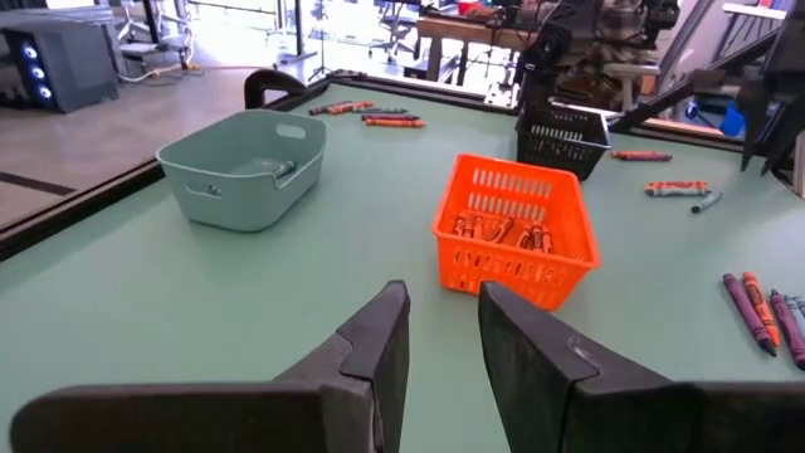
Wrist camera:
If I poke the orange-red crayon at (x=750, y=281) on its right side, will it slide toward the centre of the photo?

yes

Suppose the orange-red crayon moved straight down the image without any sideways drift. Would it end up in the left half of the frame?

no

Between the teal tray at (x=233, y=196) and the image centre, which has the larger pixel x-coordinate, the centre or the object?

the centre

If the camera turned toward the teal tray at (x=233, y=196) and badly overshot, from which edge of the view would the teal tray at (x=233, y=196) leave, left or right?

right

